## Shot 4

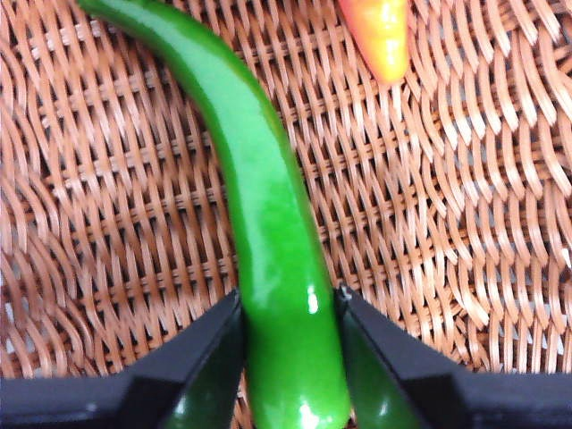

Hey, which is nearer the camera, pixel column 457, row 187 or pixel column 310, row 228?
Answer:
Pixel column 310, row 228.
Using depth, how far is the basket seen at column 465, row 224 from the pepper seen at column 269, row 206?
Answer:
3.4 inches.
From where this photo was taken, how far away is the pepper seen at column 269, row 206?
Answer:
4.6 inches.
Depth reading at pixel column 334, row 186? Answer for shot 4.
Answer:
6.2 inches.
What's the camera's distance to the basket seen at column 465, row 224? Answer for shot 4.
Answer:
6.3 inches.
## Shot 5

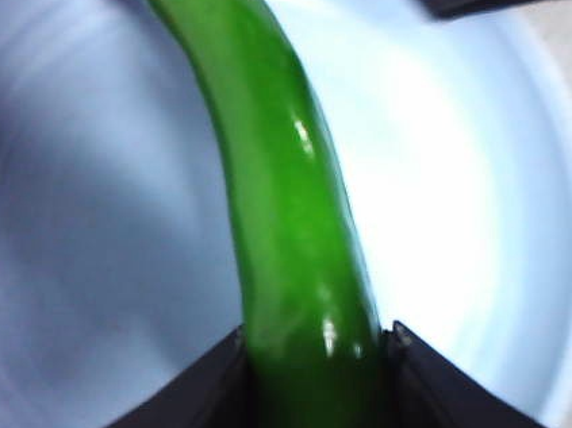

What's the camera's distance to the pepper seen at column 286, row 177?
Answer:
4.8 inches.
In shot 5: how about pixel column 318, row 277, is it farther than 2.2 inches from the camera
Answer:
Yes.
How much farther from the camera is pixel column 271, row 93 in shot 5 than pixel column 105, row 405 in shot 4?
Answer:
3.0 inches.
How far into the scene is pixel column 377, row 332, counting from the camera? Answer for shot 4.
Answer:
3.8 inches.
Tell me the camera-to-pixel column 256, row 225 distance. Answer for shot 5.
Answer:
4.8 inches.
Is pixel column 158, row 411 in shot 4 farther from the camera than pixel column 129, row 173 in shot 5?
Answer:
No.
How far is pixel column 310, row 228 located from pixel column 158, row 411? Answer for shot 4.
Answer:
2.6 inches.
